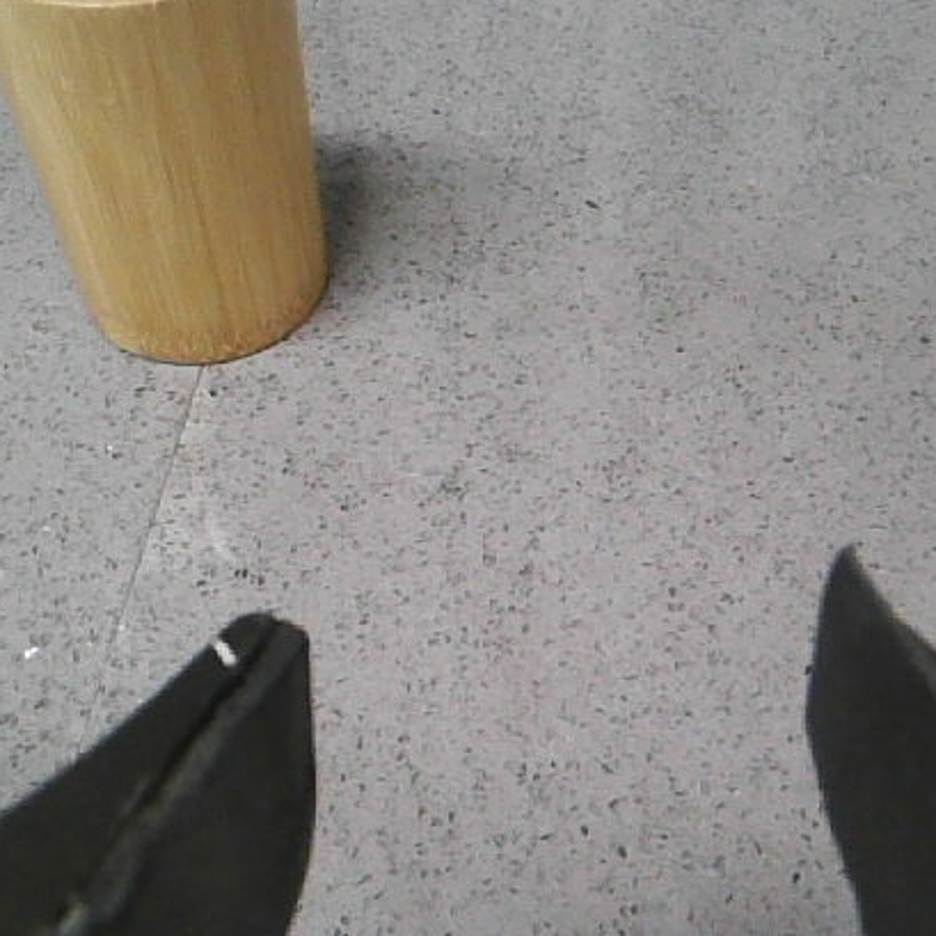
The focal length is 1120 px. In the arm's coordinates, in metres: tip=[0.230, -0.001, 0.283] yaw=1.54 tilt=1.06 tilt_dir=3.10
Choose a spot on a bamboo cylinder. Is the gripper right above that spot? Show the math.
Bamboo cylinder: pixel (152, 74)
Where the gripper would land: below the image
Offset right in the image ≈ -0.096 m
Offset up in the image ≈ 0.185 m
Image right, in the arm's axes = (cos(yaw), sin(yaw)) = (cos(1.54), sin(1.54)) = (0.031, 1.000)
Image up, in the arm's axes = (-sin(yaw), cos(yaw)) = (-1.000, 0.031)
Move = offset right · image right + offset up · image up = -0.096 · (0.031, 1.000) + 0.185 · (-1.000, 0.031) = (-0.188, -0.090) m
Target = tip + move = (0.230, -0.001) + (-0.188, -0.090) = (0.042, -0.091) m
Distance to move = √((-0.188)² + (-0.090)²) = 0.208 m
Lined up (within 0.02 m)? 0.208 ≥ 0.02, so no
